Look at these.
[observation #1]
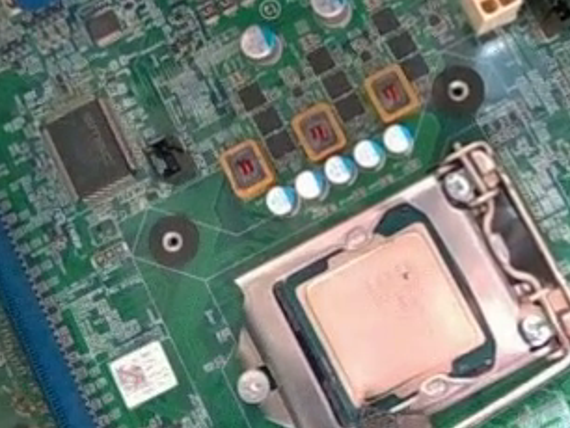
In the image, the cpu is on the right.
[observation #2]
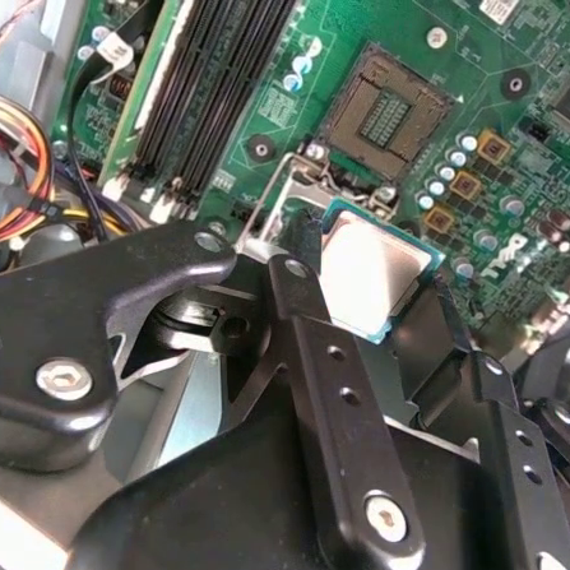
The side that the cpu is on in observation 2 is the right.
